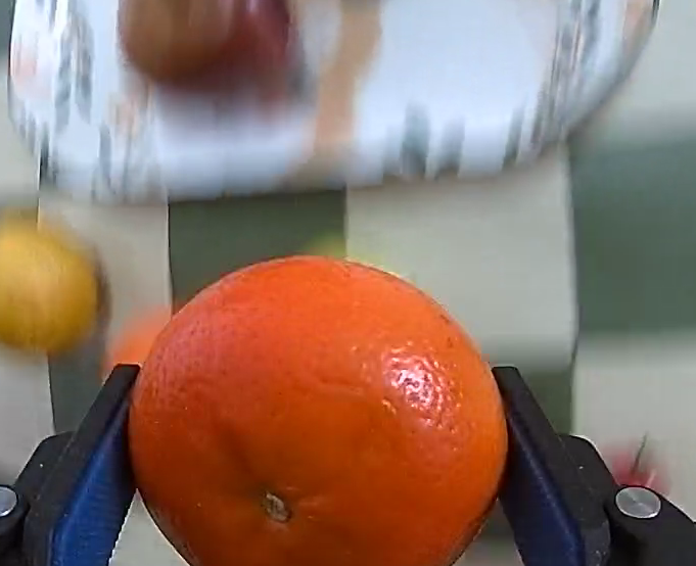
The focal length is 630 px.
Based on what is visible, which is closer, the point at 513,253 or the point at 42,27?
the point at 513,253

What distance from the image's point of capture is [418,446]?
85mm

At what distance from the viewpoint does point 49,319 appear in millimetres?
232

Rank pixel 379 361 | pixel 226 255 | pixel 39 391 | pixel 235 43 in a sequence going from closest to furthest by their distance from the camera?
pixel 379 361
pixel 235 43
pixel 226 255
pixel 39 391

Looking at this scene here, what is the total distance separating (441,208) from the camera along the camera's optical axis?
0.222 metres

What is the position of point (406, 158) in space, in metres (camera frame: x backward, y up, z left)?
(-0.208, 0.041, -0.020)

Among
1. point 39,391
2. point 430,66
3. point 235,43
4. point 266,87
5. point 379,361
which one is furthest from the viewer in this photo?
point 39,391

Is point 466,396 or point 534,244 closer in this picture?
point 466,396

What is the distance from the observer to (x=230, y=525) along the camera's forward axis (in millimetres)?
89

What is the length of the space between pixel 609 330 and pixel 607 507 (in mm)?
137

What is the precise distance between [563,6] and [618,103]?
0.127 ft

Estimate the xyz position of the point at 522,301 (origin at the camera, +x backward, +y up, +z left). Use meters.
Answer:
(-0.214, -0.007, -0.061)

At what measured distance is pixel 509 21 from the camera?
0.656 ft

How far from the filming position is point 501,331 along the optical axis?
21.7cm

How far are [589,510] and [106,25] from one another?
27.5 centimetres

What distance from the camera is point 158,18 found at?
0.188 metres

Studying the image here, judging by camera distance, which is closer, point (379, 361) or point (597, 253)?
point (379, 361)

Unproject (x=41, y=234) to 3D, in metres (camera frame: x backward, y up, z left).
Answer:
(-0.231, 0.017, 0.123)

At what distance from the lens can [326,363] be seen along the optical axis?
3.37 inches

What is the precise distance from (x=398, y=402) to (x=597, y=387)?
0.481 feet

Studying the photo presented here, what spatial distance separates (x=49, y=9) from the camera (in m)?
0.254

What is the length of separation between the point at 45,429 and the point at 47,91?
0.169 meters
